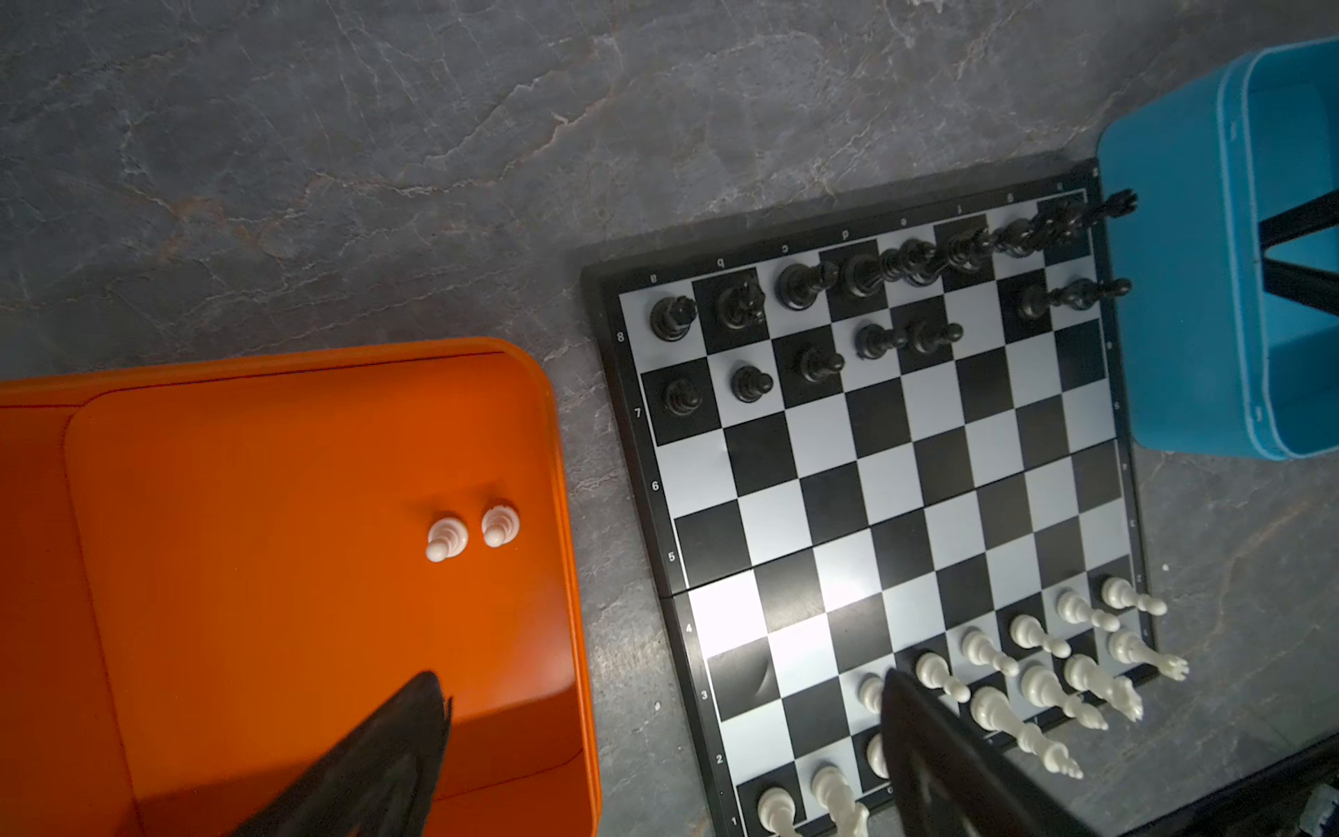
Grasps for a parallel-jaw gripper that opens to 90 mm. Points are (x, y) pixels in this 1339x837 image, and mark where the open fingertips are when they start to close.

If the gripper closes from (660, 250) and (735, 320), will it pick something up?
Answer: No

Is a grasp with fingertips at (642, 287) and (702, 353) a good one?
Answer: Yes

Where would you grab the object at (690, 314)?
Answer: [[640, 345], [700, 292]]

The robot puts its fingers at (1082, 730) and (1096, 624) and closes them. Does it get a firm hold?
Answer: Yes

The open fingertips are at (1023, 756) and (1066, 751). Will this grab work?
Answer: No

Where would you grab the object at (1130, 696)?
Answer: [[1075, 714], [1098, 640]]

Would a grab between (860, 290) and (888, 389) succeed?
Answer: No

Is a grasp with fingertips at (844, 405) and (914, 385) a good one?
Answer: No

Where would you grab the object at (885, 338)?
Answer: [[843, 335], [896, 354]]

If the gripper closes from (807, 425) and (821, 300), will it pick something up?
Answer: No

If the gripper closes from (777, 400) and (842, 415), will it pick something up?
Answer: No

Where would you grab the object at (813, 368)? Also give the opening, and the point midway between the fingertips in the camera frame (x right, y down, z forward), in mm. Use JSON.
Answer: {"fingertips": [[780, 363], [848, 367]], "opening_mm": 34, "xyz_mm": [68, -25, 214]}

